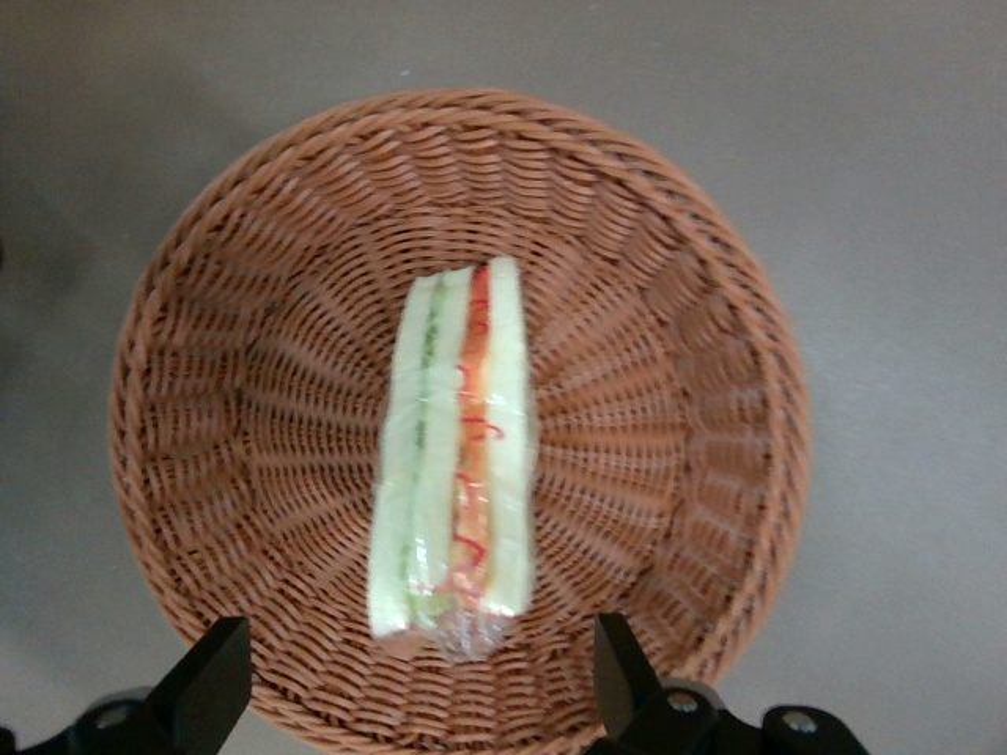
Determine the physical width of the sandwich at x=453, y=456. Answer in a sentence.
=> It measures about 5.4 centimeters.
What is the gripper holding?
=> The gripper isn't holding anything; its fingers are open.
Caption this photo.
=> Wrapped sandwich in a round wicker basket
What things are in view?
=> A wrapped sandwich, a round brown wicker basket, a grey surface and two black gripper fingers are in view.
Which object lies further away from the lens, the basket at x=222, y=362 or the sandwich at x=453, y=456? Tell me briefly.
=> Looks like the basket.
